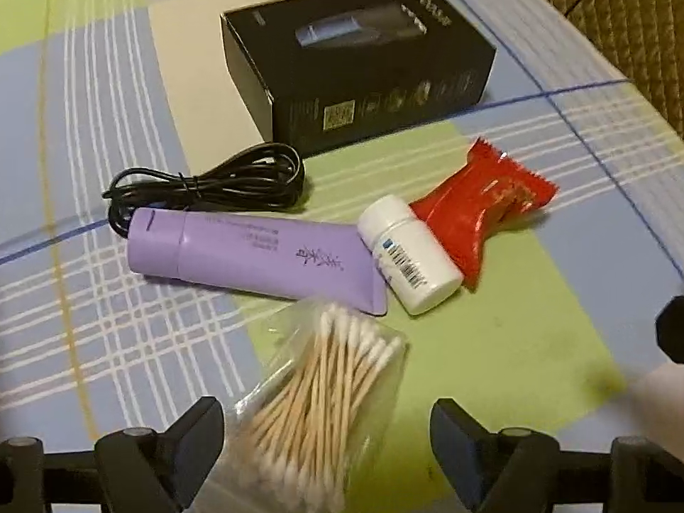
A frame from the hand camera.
(1) If the purple tube is tapped gently on its right side as the camera sees it, so it shifts a bit, are the bottle at <414, 262> and the purple tube further apart or closer together afterwards?
Solution: further apart
(2) To slide the purple tube toward the bottle at <414, 262>, which way do I push it, right or left, from the camera's view?
Solution: right
